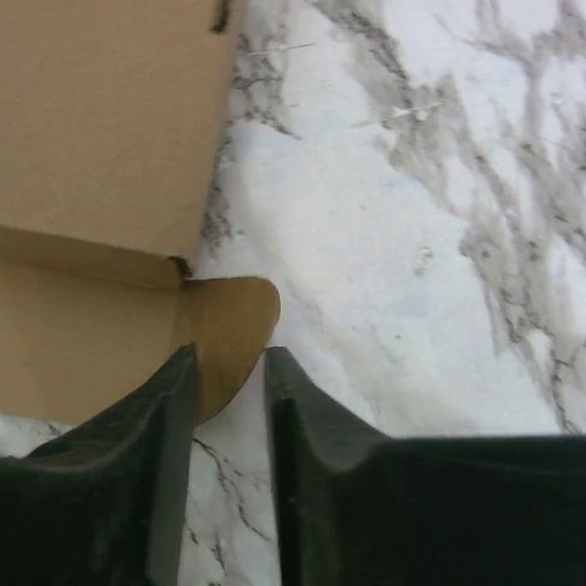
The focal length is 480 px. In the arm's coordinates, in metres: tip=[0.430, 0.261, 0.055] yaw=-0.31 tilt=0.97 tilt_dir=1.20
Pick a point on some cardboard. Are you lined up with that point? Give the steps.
Cardboard: pixel (43, 133)
Where the gripper would land if lowered straight down: (228, 353)
Offset right in the picture ≈ -0.049 m
Offset up in the picture ≈ 0.056 m
Picture right, in the arm's axes = (cos(yaw), sin(yaw)) = (cos(-0.31), sin(-0.31)) = (0.952, -0.305)
Picture up, in the arm's axes = (-sin(yaw), cos(yaw)) = (0.305, 0.952)
Move = offset right * picture right + offset up * picture up = -0.049 * (0.952, -0.305) + 0.056 * (0.305, 0.952) = (-0.030, 0.068) m
Target = tip + move = (0.430, 0.261) + (-0.030, 0.068) = (0.400, 0.329) m
Distance to move = sqrt((-0.030)^2 + 0.068^2) = 0.074 m
Lined up (within 0.02 m)? 0.074 >= 0.02, so no
